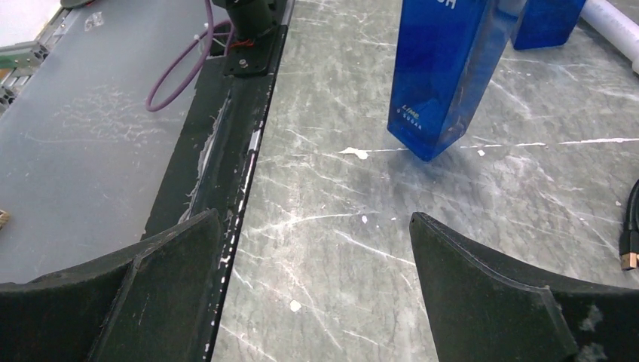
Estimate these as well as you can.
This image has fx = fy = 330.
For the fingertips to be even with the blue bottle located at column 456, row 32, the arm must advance 125 mm.
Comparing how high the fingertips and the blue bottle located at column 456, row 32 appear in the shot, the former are lower.
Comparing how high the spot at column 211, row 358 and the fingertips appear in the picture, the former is lower.
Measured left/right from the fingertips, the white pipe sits 326 mm to the right.
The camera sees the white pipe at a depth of 370 mm.
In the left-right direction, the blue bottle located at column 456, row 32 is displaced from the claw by 89 mm to the right.
